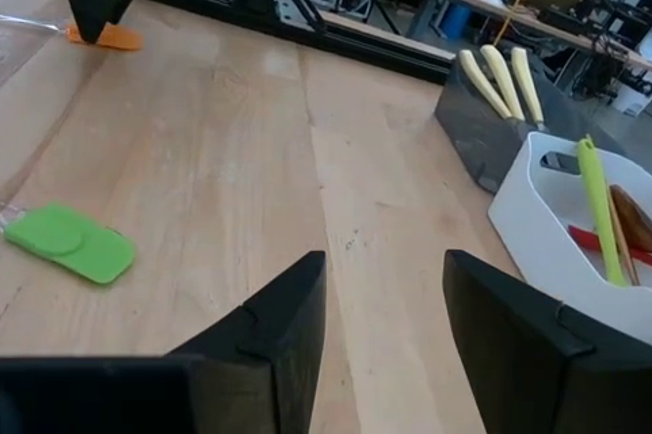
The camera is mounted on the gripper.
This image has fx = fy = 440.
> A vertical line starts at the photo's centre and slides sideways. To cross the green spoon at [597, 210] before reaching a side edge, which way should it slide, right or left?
right
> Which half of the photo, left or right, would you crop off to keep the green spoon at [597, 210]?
left
